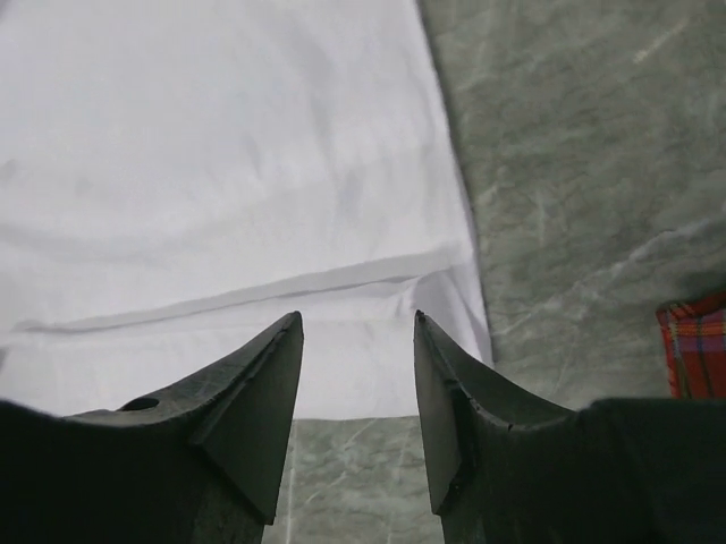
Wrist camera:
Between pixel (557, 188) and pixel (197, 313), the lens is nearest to pixel (557, 188).
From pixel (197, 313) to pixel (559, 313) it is twenty-three centimetres.
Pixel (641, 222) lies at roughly twenty-one centimetres from the camera.
